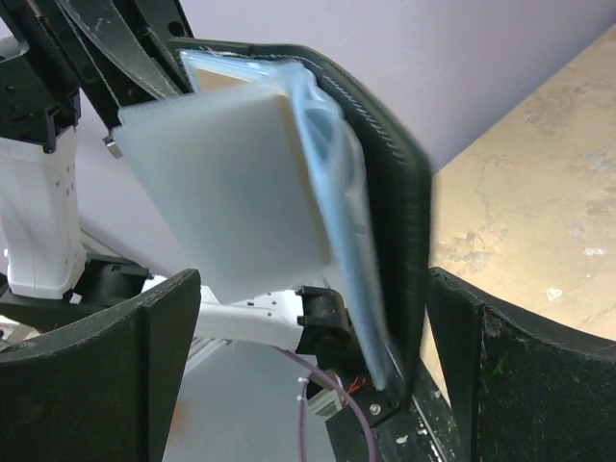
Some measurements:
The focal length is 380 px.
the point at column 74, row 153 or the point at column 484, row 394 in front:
the point at column 484, row 394
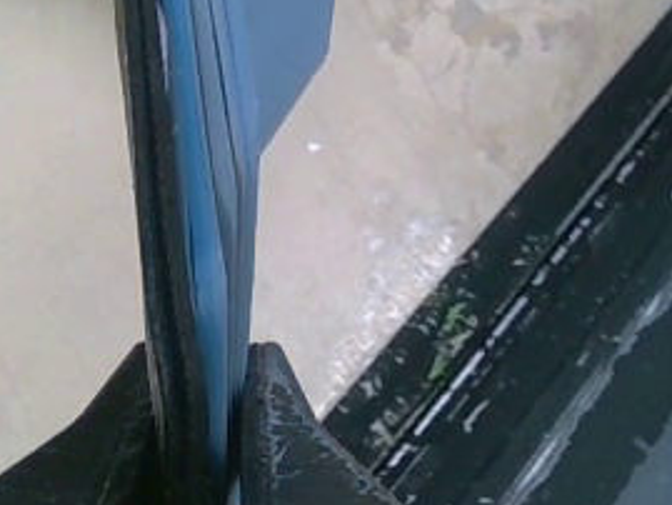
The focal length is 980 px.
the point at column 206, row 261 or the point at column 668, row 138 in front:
the point at column 206, row 261
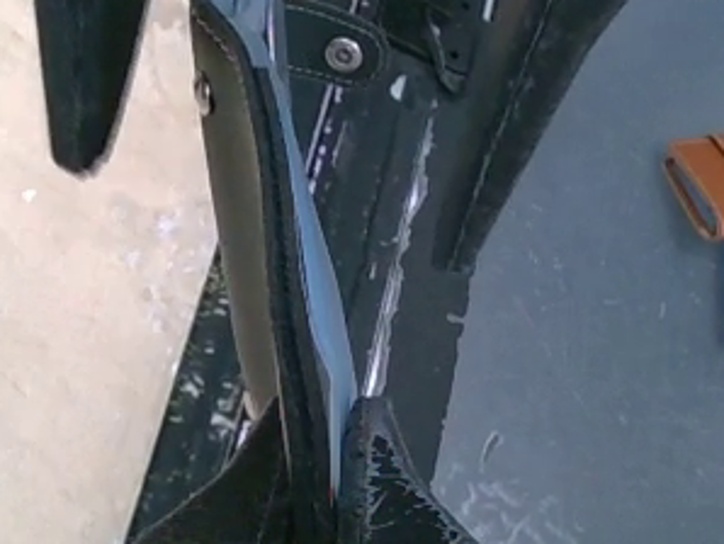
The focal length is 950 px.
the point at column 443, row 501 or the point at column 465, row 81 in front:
the point at column 443, row 501
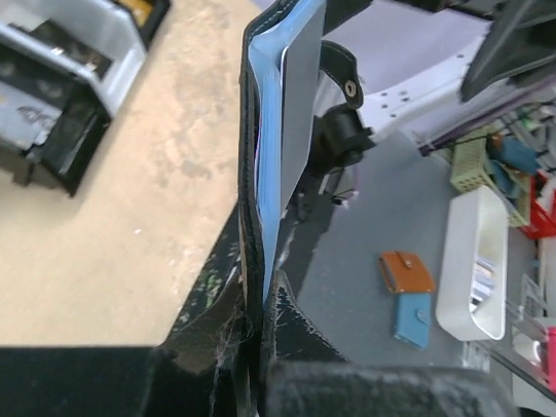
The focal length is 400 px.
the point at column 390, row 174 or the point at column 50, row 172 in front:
the point at column 50, row 172
